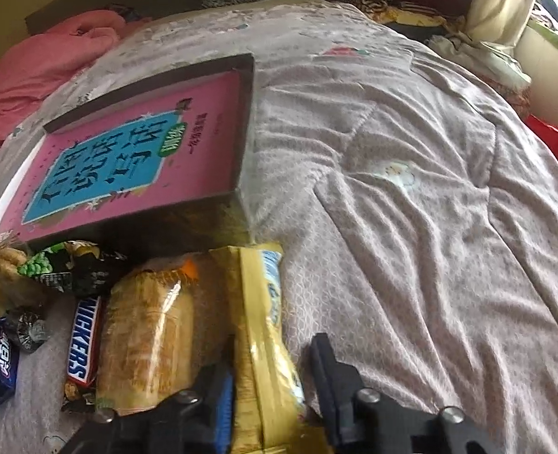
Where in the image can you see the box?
[241,132]

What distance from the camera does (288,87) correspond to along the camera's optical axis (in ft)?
0.868

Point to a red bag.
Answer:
[555,145]

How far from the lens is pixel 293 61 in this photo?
32.7 cm

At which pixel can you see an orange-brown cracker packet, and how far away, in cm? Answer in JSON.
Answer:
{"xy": [149, 330], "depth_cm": 10.3}

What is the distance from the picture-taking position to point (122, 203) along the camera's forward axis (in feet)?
0.574

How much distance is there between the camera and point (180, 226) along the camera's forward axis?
133mm

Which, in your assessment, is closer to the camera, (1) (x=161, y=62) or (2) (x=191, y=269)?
(2) (x=191, y=269)

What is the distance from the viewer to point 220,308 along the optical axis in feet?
0.402

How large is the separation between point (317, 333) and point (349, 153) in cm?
13.3

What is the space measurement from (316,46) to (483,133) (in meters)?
0.286

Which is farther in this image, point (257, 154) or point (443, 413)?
point (257, 154)

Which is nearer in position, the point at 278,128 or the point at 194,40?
the point at 278,128

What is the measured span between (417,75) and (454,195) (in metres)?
0.213

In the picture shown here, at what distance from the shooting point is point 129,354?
0.097 metres

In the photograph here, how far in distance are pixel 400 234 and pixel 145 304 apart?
138 millimetres

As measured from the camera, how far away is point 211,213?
129 mm

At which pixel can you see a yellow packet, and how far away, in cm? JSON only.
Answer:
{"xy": [259, 298], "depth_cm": 11.4}

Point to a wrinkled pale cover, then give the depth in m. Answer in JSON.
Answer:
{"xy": [444, 247], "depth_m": 0.143}

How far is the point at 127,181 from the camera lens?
7.45 inches

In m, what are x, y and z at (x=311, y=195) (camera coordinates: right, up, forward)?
(0.019, 0.020, 0.171)

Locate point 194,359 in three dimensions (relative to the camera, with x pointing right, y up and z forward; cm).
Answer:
(-3.6, -5.5, 10.6)
